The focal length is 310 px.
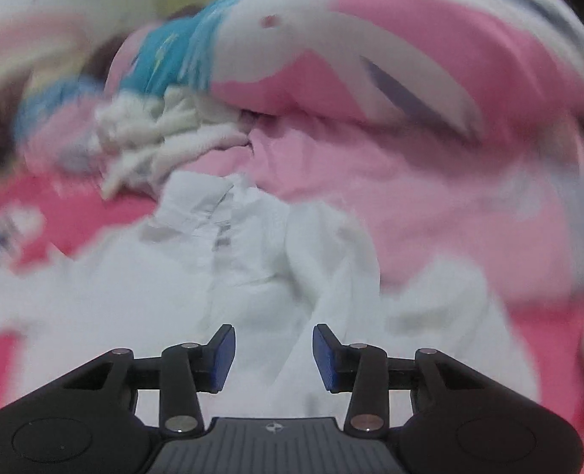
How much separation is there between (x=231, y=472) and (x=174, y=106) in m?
0.63

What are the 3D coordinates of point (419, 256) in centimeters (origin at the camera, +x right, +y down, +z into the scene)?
(13.6, 1.9, 32.3)

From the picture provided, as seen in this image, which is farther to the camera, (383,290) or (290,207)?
(290,207)

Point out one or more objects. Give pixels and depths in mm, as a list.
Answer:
- pink-and-white duvet (425, 63): 314 mm

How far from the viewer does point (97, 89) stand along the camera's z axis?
3.039 feet

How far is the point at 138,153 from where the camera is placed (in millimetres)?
505

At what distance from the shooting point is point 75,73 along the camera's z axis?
93.0 cm

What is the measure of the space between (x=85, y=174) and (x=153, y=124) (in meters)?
0.23

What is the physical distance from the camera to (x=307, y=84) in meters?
0.43

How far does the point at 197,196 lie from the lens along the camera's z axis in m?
0.40

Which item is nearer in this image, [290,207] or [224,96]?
[290,207]

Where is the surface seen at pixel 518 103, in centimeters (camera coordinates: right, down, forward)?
(28.5, -17.2, 30.1)

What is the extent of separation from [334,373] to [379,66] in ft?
1.25

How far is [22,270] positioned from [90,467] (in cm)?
51.6

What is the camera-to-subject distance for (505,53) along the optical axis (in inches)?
10.00

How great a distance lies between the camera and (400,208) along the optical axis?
1.203 feet

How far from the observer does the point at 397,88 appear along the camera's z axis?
0.36 meters

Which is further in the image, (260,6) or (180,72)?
(180,72)
